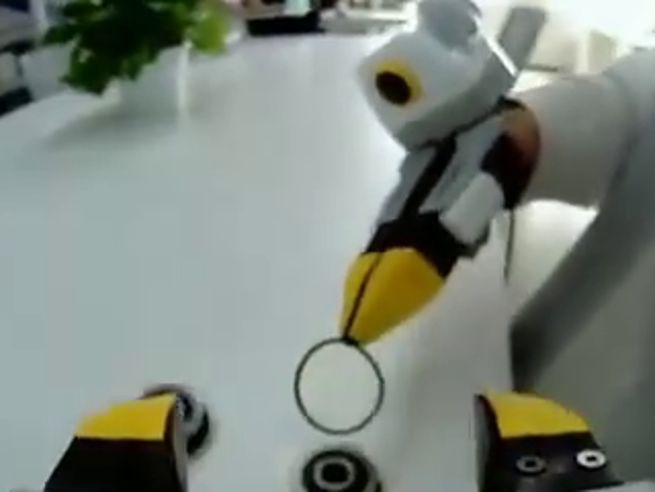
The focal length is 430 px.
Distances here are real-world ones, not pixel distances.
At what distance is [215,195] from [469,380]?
0.34m

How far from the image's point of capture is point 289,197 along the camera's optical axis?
1.523ft

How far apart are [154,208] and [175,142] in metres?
0.21

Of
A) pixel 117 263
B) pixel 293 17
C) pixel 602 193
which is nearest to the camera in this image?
pixel 602 193

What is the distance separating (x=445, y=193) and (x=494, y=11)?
196.74 inches

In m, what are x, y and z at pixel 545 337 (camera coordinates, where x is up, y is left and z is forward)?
(-0.066, -0.148, 0.268)

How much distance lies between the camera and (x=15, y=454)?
19.4 centimetres

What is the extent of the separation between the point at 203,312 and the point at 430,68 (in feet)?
0.76

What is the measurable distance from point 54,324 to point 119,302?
0.196 feet

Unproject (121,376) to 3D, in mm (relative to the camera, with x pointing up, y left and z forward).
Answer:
(-90, 136, 259)

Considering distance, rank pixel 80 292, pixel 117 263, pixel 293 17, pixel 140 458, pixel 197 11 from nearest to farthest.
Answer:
pixel 140 458, pixel 80 292, pixel 117 263, pixel 197 11, pixel 293 17

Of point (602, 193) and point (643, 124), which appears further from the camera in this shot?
point (602, 193)

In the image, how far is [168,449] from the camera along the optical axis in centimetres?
8.7

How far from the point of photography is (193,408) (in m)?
0.22

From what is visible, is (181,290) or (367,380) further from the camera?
(181,290)

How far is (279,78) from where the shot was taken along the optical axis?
3.201ft

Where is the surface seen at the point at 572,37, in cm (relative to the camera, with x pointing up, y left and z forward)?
(226.0, -280.0, 394.4)

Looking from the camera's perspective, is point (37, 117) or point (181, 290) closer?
point (181, 290)

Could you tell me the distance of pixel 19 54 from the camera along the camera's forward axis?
1.99 metres

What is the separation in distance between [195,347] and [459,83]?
23.4 cm

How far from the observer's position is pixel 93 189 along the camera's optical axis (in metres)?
0.50

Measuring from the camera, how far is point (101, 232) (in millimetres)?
411

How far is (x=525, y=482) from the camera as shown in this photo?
0.222ft
